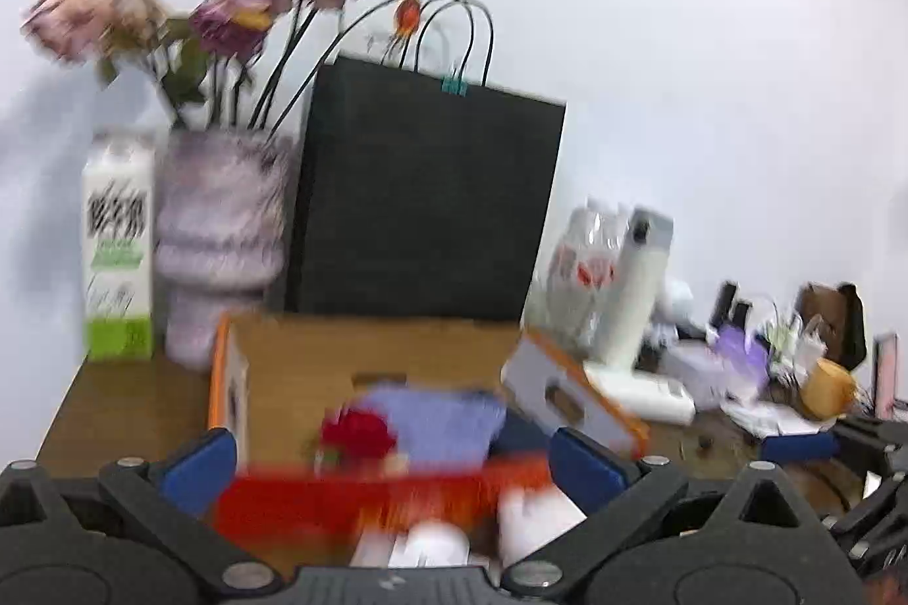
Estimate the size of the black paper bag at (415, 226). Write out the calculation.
True span ≈ 25.4 cm
Edges: (399, 318), (442, 79)
Apparent span = √((442 − 399)² + (318 − 79)²) = 243 px
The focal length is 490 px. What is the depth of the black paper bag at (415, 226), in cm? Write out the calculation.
Depth = focal length × true span ÷ apparent span = 490 × 25.4 ÷ 243 = 51.2 cm
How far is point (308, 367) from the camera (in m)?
0.497
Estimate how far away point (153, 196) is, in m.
0.428
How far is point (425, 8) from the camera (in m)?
0.507
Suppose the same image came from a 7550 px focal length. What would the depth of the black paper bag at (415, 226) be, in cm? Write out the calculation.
Depth = focal length × true span ÷ apparent span = 7550 × 25.4 ÷ 243 = 789.2 cm
